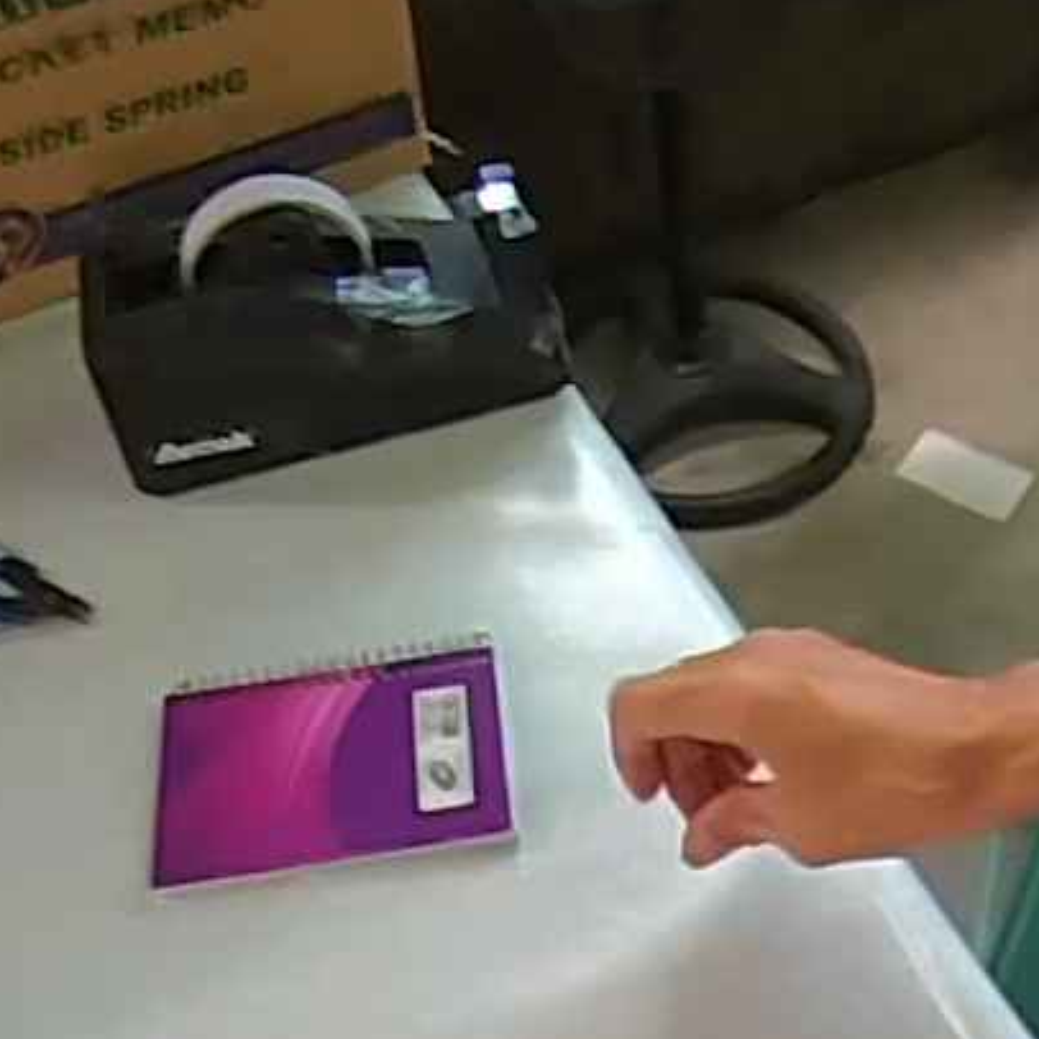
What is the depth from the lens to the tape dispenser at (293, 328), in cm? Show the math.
Edges: (88, 366), (540, 251)
Physical size parallel to the image plane ≈ 20.4 cm
Apparent size = √((540 − 88)² + (366 − 251)²) = 466 px
Focal length ≈ 1540 px
Depth = focal length × physical size / apparent size = 1540 × 20.4 / 466 = 67.4 cm
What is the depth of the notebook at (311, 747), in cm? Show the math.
Edges: (155, 789), (508, 735)
Physical size parallel to the image plane ≈ 13.2 cm
Apparent size = √((508 − 155)² + (789 − 735)²) = 357 px
Depth = focal length × physical size / apparent size = 1540 × 13.2 / 357 = 56.9 cm
